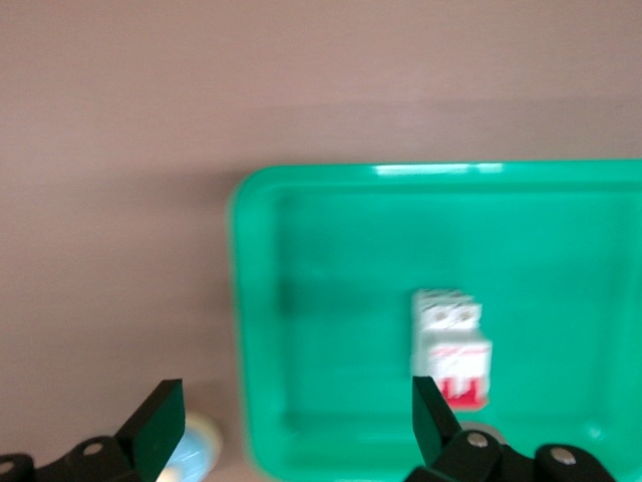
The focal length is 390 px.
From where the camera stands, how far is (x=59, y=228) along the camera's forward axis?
316 millimetres

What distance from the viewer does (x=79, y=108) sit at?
11.55 inches

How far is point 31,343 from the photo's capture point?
343 mm

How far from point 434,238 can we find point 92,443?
0.255 meters

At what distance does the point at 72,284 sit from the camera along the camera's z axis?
0.328m

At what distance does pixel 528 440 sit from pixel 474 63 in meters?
0.314

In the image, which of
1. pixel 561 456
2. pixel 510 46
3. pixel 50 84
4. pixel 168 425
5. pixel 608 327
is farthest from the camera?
pixel 608 327

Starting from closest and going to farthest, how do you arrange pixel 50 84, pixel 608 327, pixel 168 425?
pixel 168 425 → pixel 50 84 → pixel 608 327

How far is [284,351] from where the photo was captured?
332 mm

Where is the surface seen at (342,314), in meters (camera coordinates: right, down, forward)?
(0.016, 0.060, 0.321)

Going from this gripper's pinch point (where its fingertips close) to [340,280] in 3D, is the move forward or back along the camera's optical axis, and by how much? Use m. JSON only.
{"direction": "forward", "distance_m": 0.151}

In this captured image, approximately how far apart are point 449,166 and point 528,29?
0.111m

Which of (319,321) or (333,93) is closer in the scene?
(333,93)

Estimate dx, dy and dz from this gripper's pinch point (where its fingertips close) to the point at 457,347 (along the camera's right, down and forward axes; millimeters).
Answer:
(99, 9, 90)

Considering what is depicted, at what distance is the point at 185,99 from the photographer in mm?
288

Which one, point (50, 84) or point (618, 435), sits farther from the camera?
point (618, 435)

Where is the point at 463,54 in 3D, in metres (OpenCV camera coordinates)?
(0.099, -0.133, 0.272)

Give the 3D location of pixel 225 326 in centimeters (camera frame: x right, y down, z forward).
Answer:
(-8.4, 7.2, 33.0)

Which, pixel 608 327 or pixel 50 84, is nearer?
pixel 50 84

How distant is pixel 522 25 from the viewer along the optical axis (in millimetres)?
266

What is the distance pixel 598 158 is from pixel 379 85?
0.558 feet

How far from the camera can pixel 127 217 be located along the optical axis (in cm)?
31.2

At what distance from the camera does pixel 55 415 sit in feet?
1.180

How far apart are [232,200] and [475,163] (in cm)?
18.1

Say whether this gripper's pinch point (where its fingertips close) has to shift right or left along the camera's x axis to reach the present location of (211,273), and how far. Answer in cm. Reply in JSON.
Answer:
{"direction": "left", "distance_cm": 8.2}

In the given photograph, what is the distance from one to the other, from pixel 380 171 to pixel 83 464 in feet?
0.735

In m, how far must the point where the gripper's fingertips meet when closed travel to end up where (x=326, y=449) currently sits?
0.213
